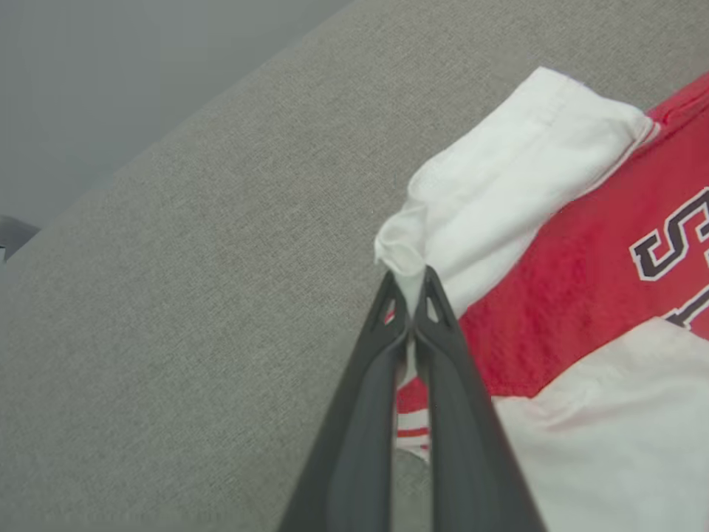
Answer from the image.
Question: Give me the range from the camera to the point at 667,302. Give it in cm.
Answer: 16.9 centimeters

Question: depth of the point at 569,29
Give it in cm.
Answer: 23.0 centimeters

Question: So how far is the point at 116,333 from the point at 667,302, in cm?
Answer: 32.6 centimeters

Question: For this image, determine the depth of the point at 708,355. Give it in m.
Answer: 0.149 meters

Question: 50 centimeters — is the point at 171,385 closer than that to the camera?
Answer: yes

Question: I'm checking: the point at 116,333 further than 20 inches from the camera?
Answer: no

